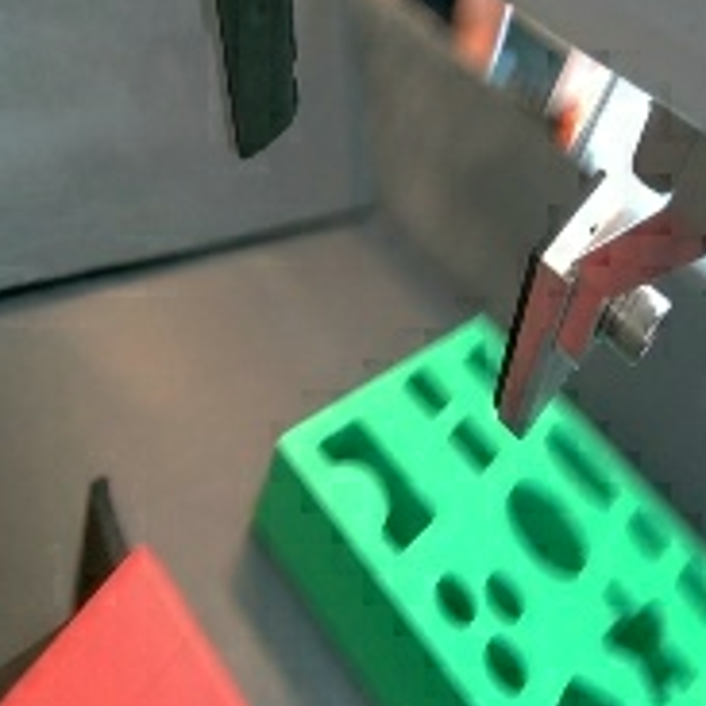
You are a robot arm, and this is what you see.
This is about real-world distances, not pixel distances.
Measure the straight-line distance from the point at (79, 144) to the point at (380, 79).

around 324 mm

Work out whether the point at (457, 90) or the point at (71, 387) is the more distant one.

the point at (457, 90)

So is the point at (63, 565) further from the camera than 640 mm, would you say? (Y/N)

N

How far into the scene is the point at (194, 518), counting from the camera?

around 323 mm

